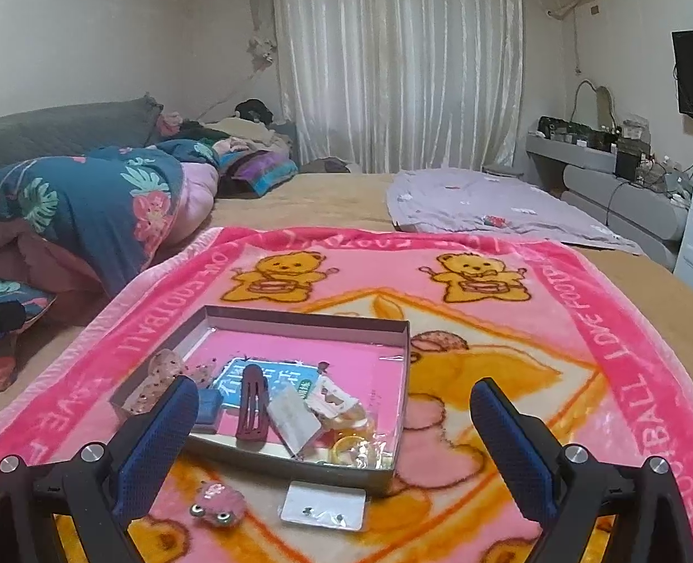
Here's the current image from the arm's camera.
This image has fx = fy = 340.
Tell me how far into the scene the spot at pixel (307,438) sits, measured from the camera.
About 28.1 centimeters from the camera.
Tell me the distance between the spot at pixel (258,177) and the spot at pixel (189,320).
About 101.8 centimeters apart.
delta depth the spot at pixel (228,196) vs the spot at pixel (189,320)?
Roughly 90.1 centimeters farther from the camera.
